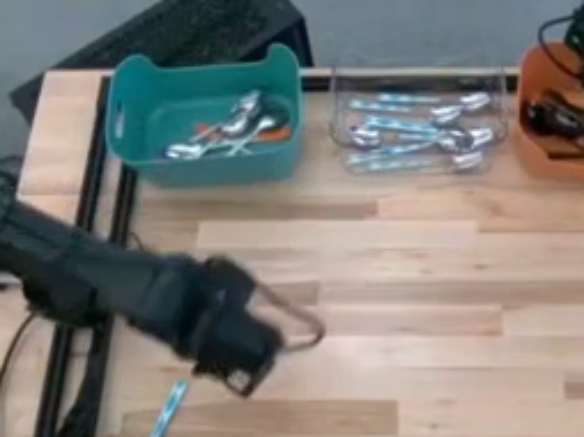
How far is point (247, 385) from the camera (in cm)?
79.8
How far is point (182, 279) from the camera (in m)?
0.654
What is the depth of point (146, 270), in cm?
65.0
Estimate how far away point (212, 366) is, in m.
0.833
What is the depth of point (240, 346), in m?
0.701
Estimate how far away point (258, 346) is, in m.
0.693
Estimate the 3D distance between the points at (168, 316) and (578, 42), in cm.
59.3
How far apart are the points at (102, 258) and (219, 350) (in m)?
0.142
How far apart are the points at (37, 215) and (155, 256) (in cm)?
10.8
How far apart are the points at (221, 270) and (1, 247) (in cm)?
23.2
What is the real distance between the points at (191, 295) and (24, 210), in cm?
16.4
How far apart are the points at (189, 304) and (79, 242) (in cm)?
11.1
